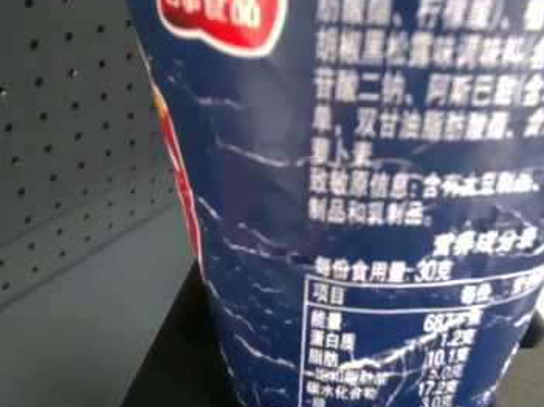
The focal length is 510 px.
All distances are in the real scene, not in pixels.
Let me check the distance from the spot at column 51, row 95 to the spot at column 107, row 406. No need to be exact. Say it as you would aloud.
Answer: Twenty centimetres
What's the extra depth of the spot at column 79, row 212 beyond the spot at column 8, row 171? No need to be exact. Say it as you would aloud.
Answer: Six centimetres
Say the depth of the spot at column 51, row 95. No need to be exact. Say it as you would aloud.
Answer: Thirty-two centimetres
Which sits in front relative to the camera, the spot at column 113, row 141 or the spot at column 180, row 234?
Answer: The spot at column 113, row 141
